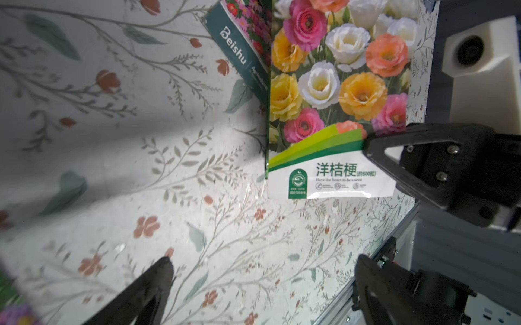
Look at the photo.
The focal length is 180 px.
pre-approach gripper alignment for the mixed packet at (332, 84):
Right: 5.7 centimeters / up: 7.4 centimeters.
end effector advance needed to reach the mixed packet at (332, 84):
9.1 centimeters.
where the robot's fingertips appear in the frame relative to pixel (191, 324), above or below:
Above.
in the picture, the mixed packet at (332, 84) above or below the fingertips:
Above.
